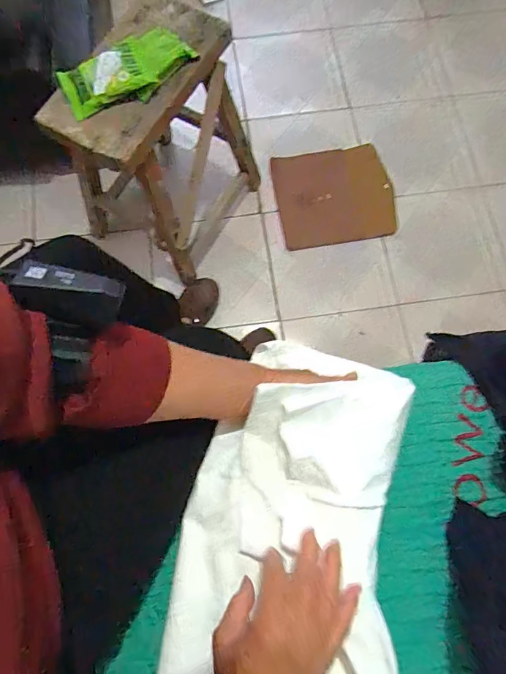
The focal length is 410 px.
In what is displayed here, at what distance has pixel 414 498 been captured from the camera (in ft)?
1.48

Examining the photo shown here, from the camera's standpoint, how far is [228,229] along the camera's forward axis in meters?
1.11

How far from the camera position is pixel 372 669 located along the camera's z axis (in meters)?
0.38

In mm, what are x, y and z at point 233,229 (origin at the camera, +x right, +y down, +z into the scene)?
(-52, -287, 1108)

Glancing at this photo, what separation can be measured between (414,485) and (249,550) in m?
0.19

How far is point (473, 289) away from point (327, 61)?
32.00 inches

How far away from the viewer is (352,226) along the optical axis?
43.26 inches

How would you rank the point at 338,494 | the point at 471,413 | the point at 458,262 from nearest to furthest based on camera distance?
1. the point at 338,494
2. the point at 471,413
3. the point at 458,262

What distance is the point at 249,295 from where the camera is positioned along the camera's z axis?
3.475ft

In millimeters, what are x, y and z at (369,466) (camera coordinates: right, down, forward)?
(116, 129, 412)

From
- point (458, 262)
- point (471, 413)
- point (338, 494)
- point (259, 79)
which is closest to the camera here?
point (338, 494)

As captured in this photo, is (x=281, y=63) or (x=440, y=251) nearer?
(x=440, y=251)

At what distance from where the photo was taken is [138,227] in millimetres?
1031

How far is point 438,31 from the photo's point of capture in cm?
129.5

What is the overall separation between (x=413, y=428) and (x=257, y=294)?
2.145ft

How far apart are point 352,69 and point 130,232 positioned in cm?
85.9

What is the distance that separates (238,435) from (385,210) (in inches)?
34.76

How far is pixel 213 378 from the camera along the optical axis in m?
0.39

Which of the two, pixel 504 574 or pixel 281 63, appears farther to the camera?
pixel 281 63

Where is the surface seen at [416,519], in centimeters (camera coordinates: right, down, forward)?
(17.7, 19.7, 44.7)

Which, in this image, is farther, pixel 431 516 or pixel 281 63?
pixel 281 63

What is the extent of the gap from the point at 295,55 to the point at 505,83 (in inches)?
23.95

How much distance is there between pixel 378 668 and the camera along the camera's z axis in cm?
38.5
